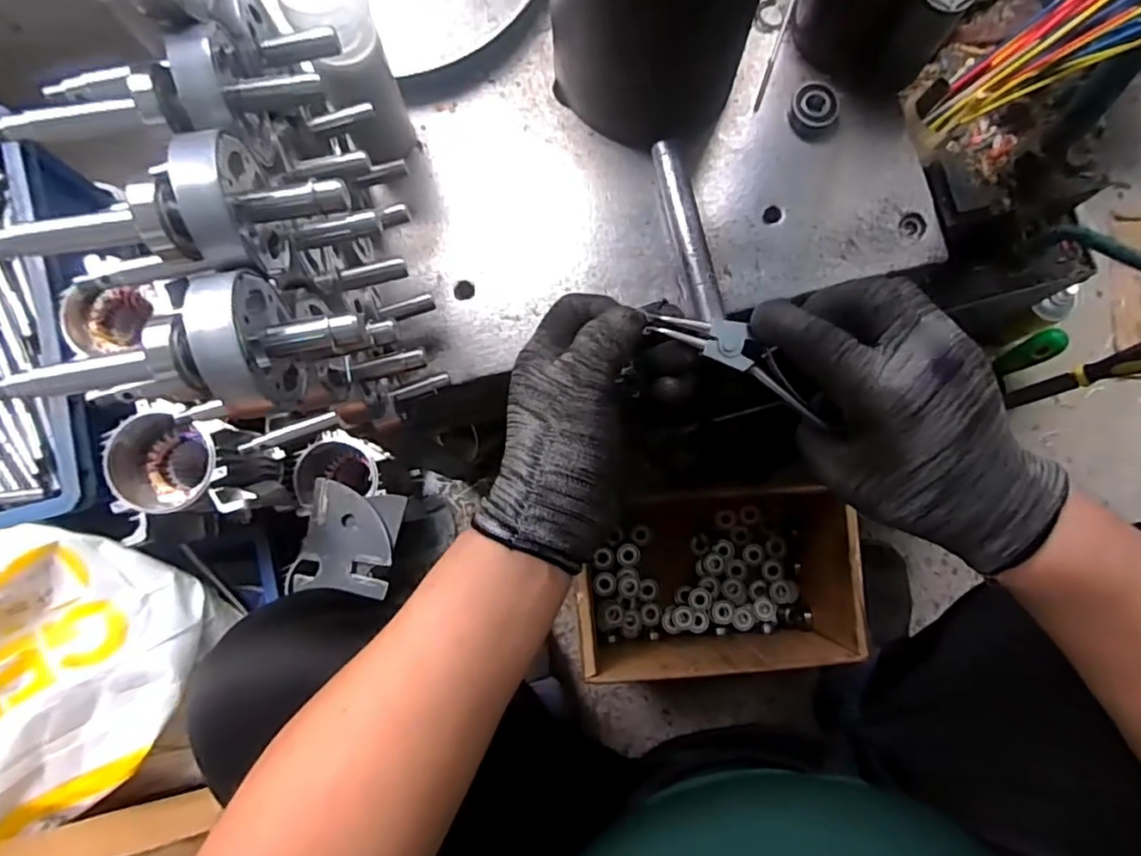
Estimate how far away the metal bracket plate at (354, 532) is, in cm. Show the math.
Endpoints: (325, 478), (300, 591)
Physical size ≈ 13.2 cm
Apparent size = sqrt((325 - 300)^2 + (591 - 478)^2) = 116 px
Focal length ≈ 600 px
Distance = focal length * physical size / apparent size = 600 * 13.2 / 116 = 68.3 cm
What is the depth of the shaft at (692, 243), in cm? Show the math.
Endpoints: (662, 141), (711, 323)
Physical size ≈ 13.1 cm
Apparent size = sqrt((711 - 662)^2 + (323 - 141)^2) = 188 px
Distance = focal length * physical size / apparent size = 600 * 13.1 / 188 = 41.8 cm
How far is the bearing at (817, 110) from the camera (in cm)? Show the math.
Endpoints: (813, 81), (813, 140)
Physical size ≈ 4.3 cm
Apparent size = 140 - 81 = 59 px
Distance = focal length * physical size / apparent size = 600 * 4.3 / 59 = 43.7 cm
